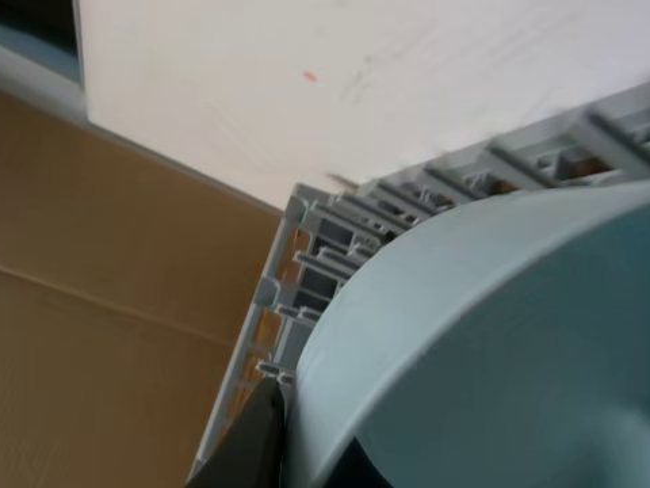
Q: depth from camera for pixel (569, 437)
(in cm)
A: 14.2 centimeters.
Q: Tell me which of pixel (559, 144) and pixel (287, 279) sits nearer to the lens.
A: Pixel (559, 144).
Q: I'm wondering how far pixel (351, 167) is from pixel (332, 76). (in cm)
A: 13.8 centimeters.
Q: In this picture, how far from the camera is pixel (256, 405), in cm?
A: 7.7 centimeters.
